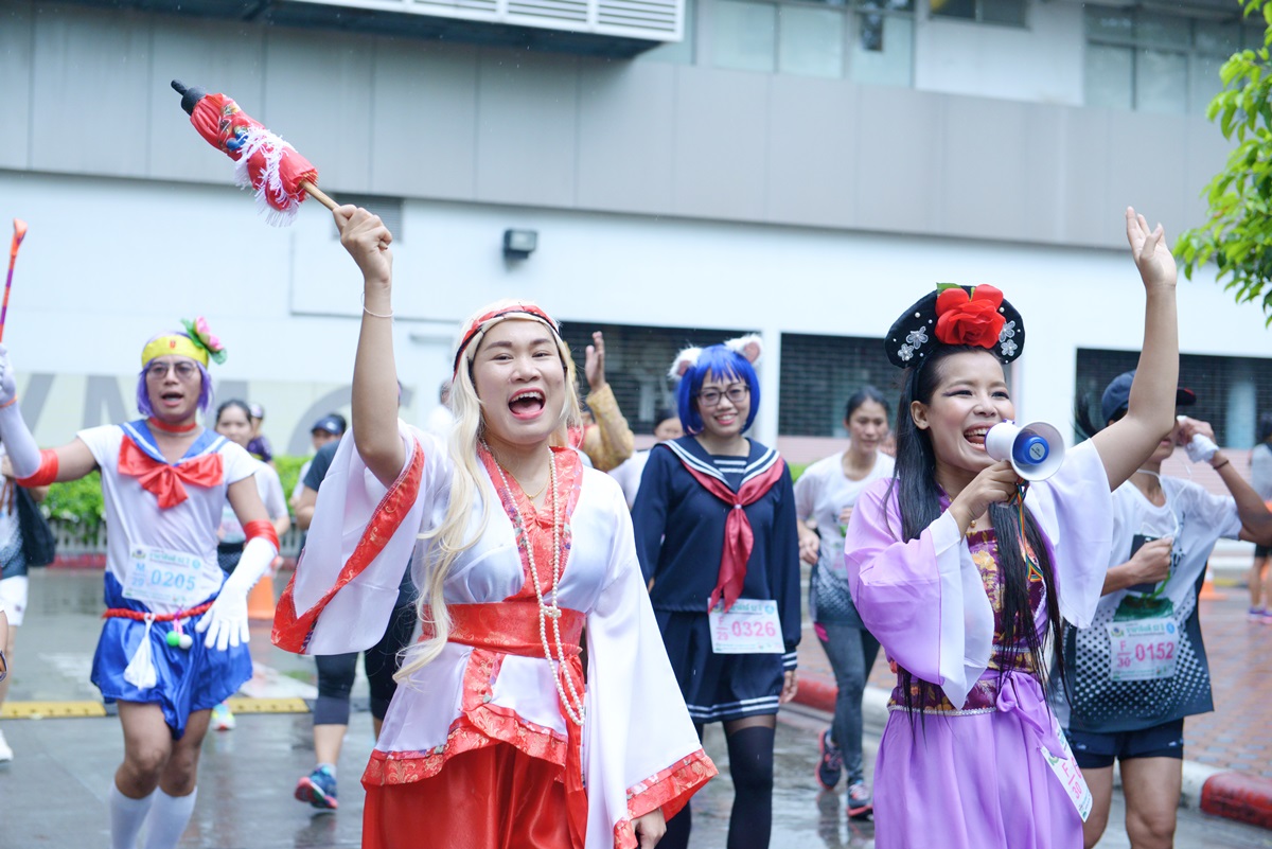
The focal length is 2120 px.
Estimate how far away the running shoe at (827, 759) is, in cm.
847.0
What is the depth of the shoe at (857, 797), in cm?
757.0
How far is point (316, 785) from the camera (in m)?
7.55
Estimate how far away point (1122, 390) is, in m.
5.30
